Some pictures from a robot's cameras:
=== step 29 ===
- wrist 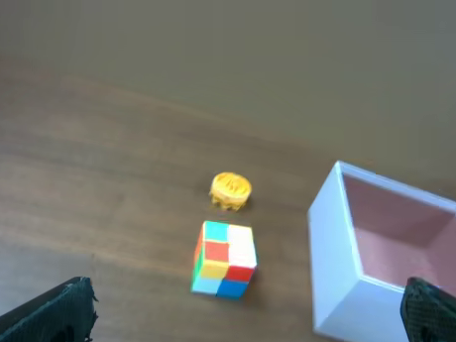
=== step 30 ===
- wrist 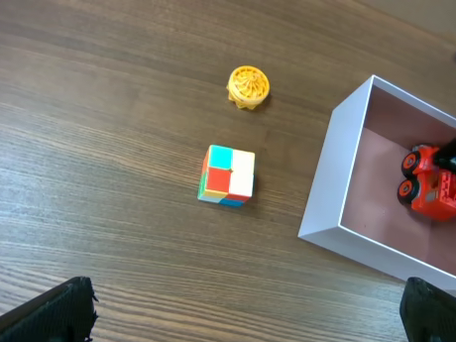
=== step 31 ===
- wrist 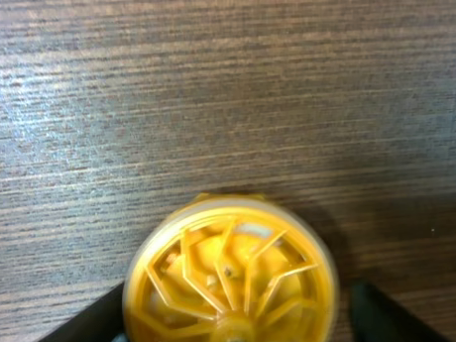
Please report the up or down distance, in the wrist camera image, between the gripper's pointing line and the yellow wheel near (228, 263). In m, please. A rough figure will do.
0.02 up
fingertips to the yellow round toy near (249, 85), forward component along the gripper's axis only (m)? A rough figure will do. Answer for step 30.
0.34
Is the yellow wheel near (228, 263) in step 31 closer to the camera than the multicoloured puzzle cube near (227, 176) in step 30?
yep
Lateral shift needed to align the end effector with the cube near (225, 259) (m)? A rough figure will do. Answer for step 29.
0.02 to the left
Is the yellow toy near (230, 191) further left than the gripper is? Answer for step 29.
yep
